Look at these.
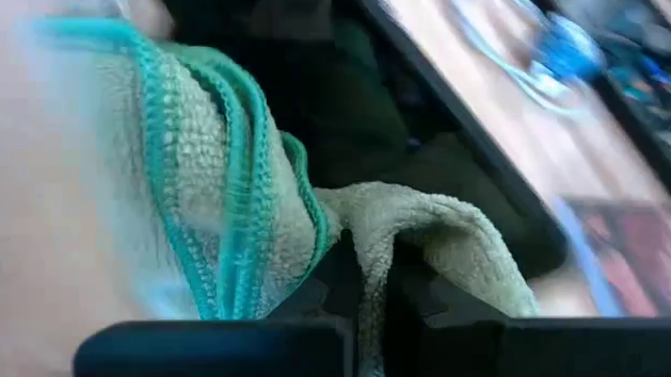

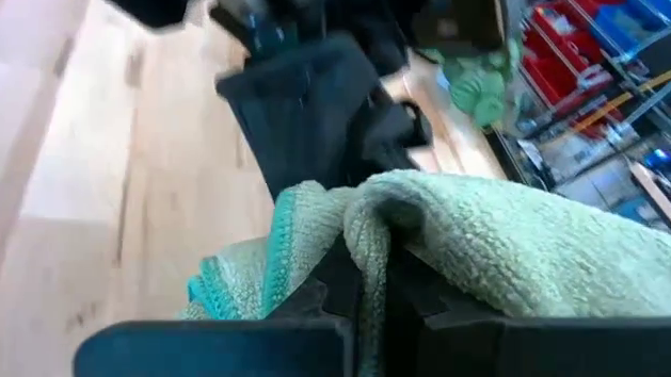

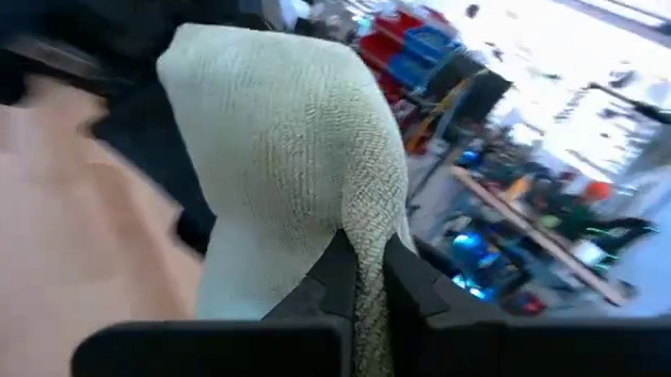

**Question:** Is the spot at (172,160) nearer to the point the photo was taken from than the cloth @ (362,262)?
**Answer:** no

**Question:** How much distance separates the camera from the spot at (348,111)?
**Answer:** Its depth is about 9.5 cm.

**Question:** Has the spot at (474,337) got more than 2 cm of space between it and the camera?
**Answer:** yes

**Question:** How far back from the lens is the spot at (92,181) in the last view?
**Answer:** The depth is 32.8 cm.

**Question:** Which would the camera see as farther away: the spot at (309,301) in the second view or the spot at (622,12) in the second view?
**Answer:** My answer is the spot at (622,12) in the second view.

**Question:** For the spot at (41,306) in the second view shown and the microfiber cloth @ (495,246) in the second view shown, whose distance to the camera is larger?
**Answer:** I'd go with the spot at (41,306) in the second view shown.

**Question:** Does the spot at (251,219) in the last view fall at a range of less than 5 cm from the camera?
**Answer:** no

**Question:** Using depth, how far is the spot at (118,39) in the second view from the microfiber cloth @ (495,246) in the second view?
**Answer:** Estimated: 29.8 cm.

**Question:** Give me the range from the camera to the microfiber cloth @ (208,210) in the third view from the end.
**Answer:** I'd estimate 10.8 cm.

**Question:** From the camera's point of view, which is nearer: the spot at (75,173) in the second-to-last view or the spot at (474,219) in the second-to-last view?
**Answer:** The spot at (474,219) in the second-to-last view, it seems.

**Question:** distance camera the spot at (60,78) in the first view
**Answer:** Close to 12.5 cm.

